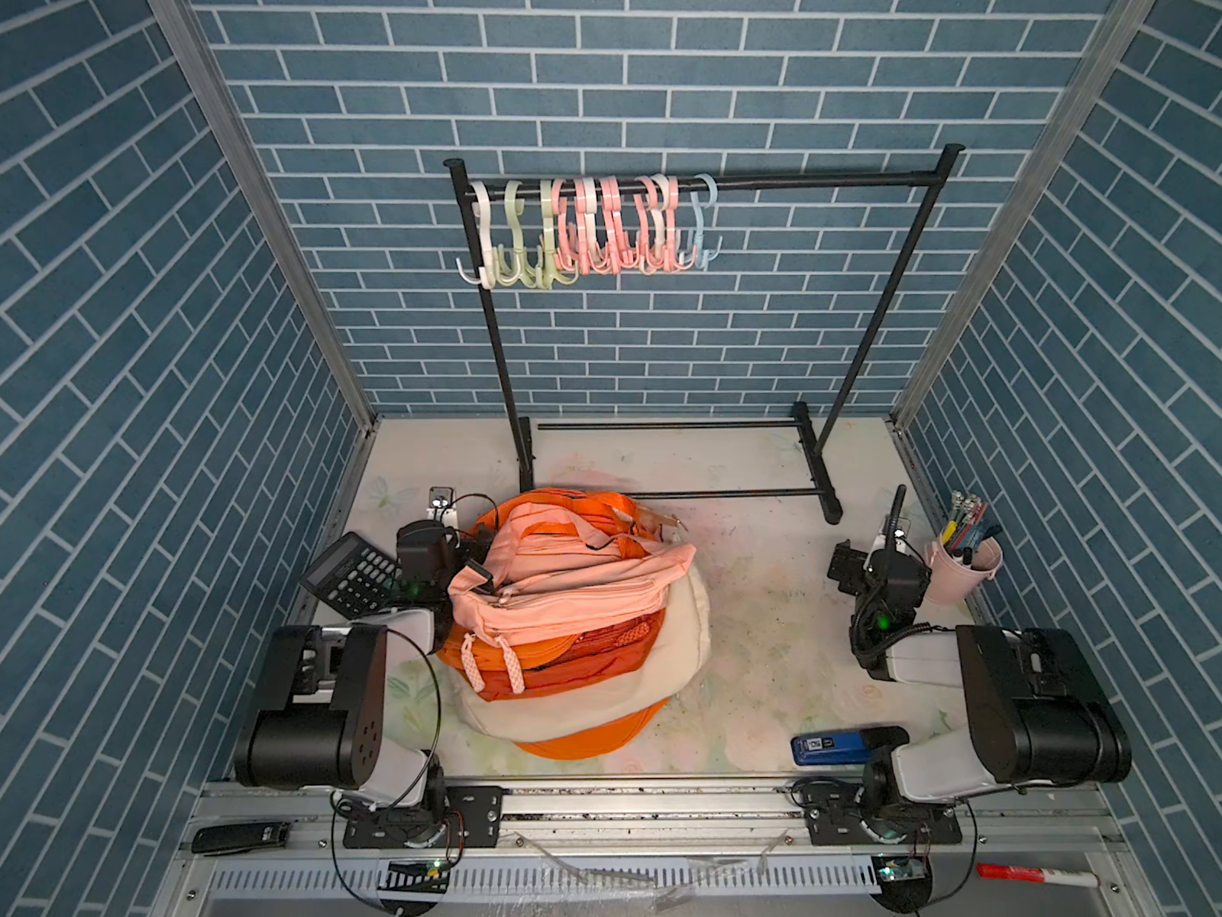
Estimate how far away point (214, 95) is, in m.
0.766
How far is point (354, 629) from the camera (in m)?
0.492
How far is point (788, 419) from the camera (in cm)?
125.2
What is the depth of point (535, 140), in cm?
83.5
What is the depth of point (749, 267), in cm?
99.3
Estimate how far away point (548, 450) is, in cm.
117.2
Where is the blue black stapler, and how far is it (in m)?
(864, 743), 0.775 m
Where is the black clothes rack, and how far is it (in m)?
(522, 427), 1.221 m
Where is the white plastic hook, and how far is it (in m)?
(485, 278), 0.724 m
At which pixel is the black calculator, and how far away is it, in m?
(357, 578), 0.956 m
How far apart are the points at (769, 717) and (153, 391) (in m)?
0.937
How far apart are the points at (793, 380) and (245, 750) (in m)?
1.083
